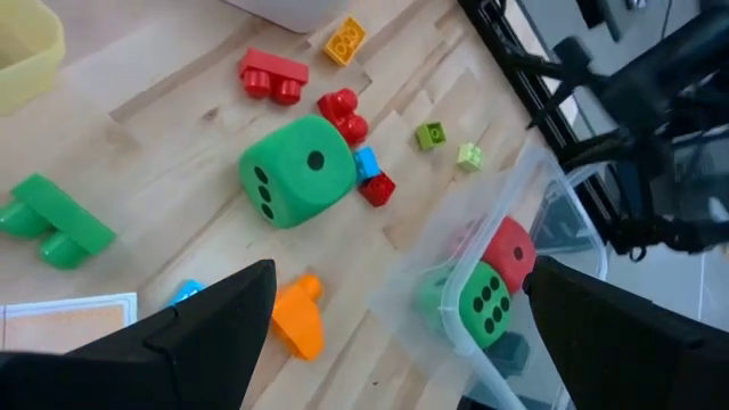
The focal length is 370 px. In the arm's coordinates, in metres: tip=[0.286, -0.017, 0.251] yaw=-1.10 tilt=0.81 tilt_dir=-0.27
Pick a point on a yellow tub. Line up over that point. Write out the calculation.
Yellow tub: at (31, 29)
Where the gripper would land: (204, 282)
Gap right in the picture ≈ -0.135 m
Gap up in the picture ≈ 0.172 m
Picture right, in the arm's axes = (cos(yaw), sin(yaw)) = (cos(-1.10), sin(-1.10)) = (0.454, -0.891)
Picture up, in the arm's axes = (-sin(yaw), cos(yaw)) = (0.891, 0.454)
Move = gap right × picture right + gap up × picture up = -0.135 × (0.454, -0.891) + 0.172 × (0.891, 0.454) = (0.092, 0.198) m
Target = tip + move = (0.286, -0.017) + (0.092, 0.198) = (0.378, 0.181) m
Distance to move = √(0.092² + 0.198²) = 0.218 m
Lined up before moving (within 0.02 m)? 0.218 ≥ 0.02, so no
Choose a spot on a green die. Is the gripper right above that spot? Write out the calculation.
Green die: at (484, 306)
Where the gripper would land: (204, 282)
Gap right in the picture ≈ 0.274 m
Gap up in the picture ≈ -0.024 m
Picture right, in the arm's axes = (cos(yaw), sin(yaw)) = (cos(-1.10), sin(-1.10)) = (0.454, -0.891)
Picture up, in the arm's axes = (-sin(yaw), cos(yaw)) = (0.891, 0.454)
Move = gap right × picture right + gap up × picture up = 0.274 × (0.454, -0.891) + (-0.024) × (0.891, 0.454) = (0.103, -0.255) m
Target = tip + move = (0.286, -0.017) + (0.103, -0.255) = (0.389, -0.272) m
Distance to move = √(0.103² + (-0.255)²) = 0.275 m
Lined up (within 0.02 m)? 0.275 ≥ 0.02, so no
